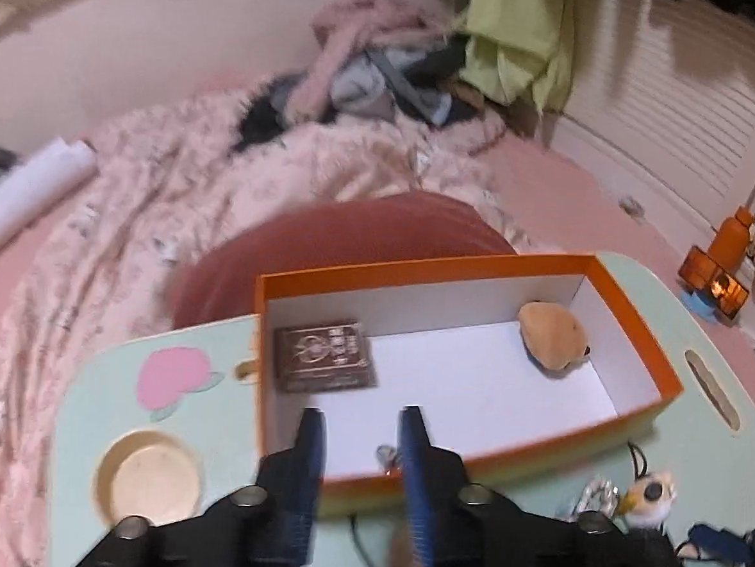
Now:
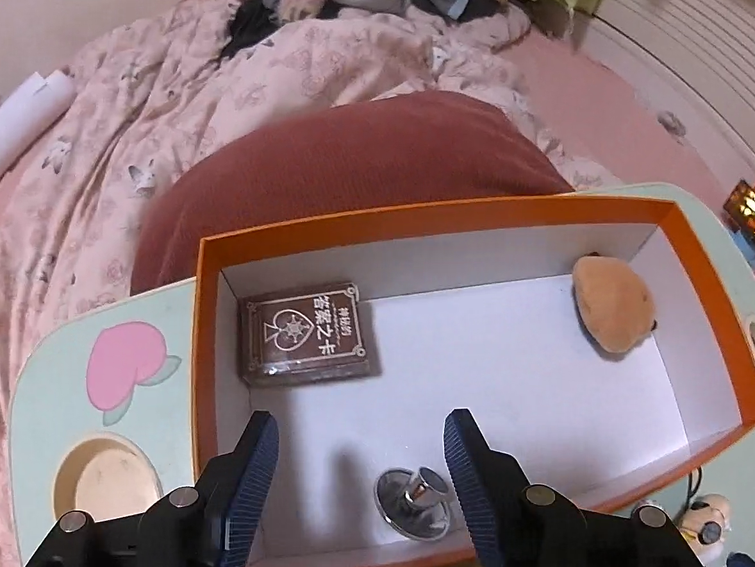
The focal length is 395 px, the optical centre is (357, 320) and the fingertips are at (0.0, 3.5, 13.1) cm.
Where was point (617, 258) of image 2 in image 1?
[555, 303]
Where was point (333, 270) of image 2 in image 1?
[343, 311]
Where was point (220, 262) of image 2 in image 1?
[268, 299]
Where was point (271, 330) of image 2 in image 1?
[299, 349]
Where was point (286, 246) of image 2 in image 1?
[313, 288]
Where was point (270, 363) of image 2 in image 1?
[298, 372]
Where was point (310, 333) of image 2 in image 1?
[327, 351]
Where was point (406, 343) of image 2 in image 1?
[396, 364]
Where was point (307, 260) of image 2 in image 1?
[326, 300]
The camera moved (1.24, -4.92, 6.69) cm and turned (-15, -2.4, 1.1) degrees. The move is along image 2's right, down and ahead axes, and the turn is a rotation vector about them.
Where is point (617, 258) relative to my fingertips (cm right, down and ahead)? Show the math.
Same point in image 1: (555, 303)
Lens distortion: too large to triangulate
Estimated depth ~ 19.1 cm
Right of the camera ~ 15.1 cm
Down from the camera ~ -3.6 cm
Offset = (right, down, depth) - fingertips = (15.1, -3.6, 19.1) - (0.0, 3.5, 13.1) = (15.1, -7.1, 6.0) cm
If I closed now, would that point be between the fingertips? no
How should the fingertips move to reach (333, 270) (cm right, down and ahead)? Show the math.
Same point in image 1: (343, 311)
Lens distortion: small
With the camera's turn undone = (343, 311) rotated by (15, 2.4, -1.1) degrees = (358, 205)
Shift in y = 205 - 270 = -65 px
Pixels from centre = 205 - 320 = -115 px
Depth = (focal length * move down - pixels from centre * move ahead) / shift = (395 * (-4.92) - (-115) * 6.69) / (-65) = (-1943.4 - (-769.35)) / (-65) = -1174.05 / (-65) = 18.1 cm
Right of the camera = (x - centre x) * depth / focal length = (333 - 357) * 18.1 / 395 = -1.1 cm
Down from the camera = (y - centre y) * depth / focal length = (270 - 320) * 18.1 / 395 = -2.3 cm
Offset = (right, down, depth) - fingertips = (-1.1, -2.3, 18.1) - (0.0, 3.5, 13.1) = (-1.1, -5.8, 5.0) cm
If I closed now, would that point be between the fingertips? no
